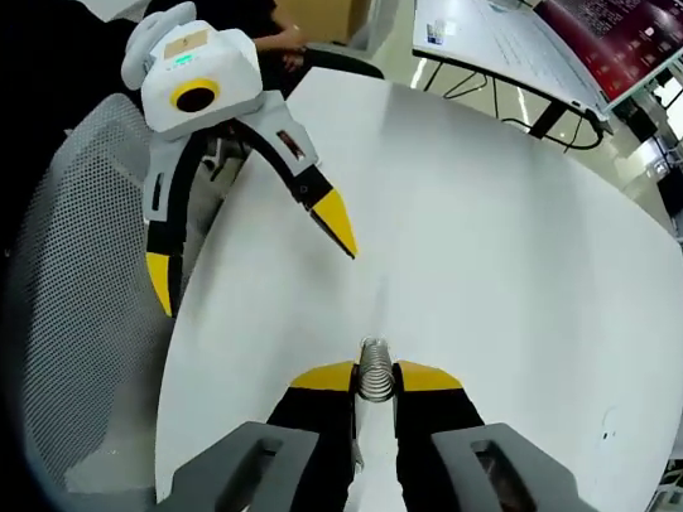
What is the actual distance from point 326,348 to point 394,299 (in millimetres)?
76

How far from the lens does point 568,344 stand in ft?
0.734

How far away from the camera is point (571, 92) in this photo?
171 mm

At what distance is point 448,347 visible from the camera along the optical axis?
22.5 centimetres

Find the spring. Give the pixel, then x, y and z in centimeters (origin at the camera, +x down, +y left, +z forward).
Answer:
(375, 372), at (5.1, -1.4, 10.7)

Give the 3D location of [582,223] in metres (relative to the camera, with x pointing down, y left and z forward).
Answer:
(-0.048, -0.372, 0.287)

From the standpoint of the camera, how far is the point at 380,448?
19.0 centimetres

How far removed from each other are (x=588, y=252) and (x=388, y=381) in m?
0.388

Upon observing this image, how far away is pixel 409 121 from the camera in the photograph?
1.062 ft

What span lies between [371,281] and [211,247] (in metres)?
0.164

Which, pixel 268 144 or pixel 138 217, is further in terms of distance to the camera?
pixel 138 217

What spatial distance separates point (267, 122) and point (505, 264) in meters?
0.271

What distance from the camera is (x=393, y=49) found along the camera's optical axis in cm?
162.6

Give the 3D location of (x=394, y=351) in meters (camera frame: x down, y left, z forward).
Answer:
(0.085, -0.046, 0.223)

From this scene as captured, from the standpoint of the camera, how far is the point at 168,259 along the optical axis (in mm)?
155

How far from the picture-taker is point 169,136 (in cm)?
13.1

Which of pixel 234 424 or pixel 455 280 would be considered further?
pixel 455 280

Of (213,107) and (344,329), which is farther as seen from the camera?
(344,329)
